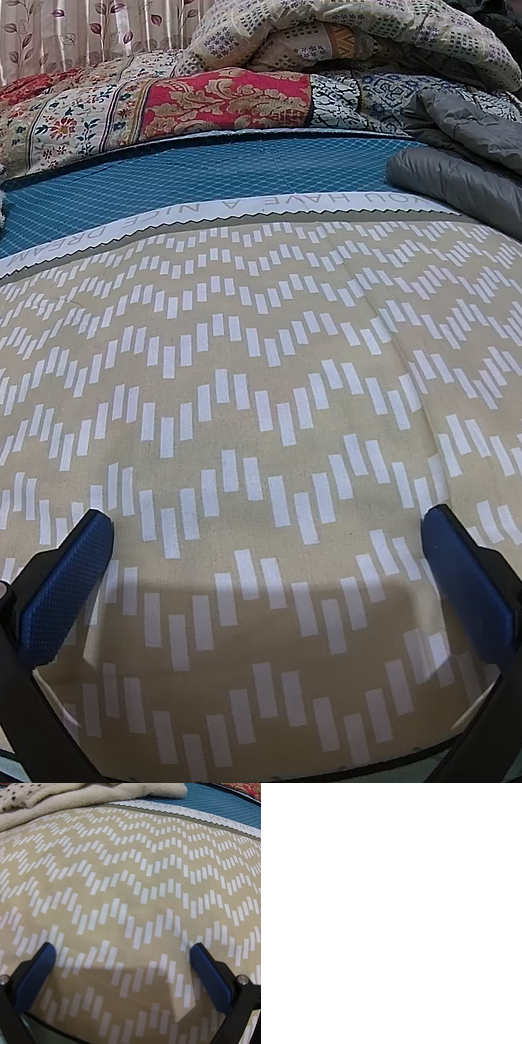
- How far is the spot at pixel [89, 1023] from me, looking through this camera, in cm?
- Looks like 7.9cm.
- How far is the beige zigzag bedsheet at [120, 882] from me, looking through this camera, in cm?
- Looks like 13.5cm.
- How far is the spot at pixel [248, 810] from me, looking through this camera, in cm?
- Looks like 26.8cm.
- How far is the spot at pixel [116, 799] from me, looking through this camera, in cm?
- Looks like 22.8cm.
- How far is the spot at pixel [210, 833] from me, looking through this camera, in cm?
- Looks like 19.0cm.
- How far is the spot at pixel [96, 896] from me, looking through this camera, in cm?
- Looks like 12.7cm.
- What's the distance to the spot at pixel [8, 857] from the camera position, in cm?
- 13.9cm or so.
- What's the range from the camera to the spot at pixel [84, 928], in cm?
- Depth: 11.3cm.
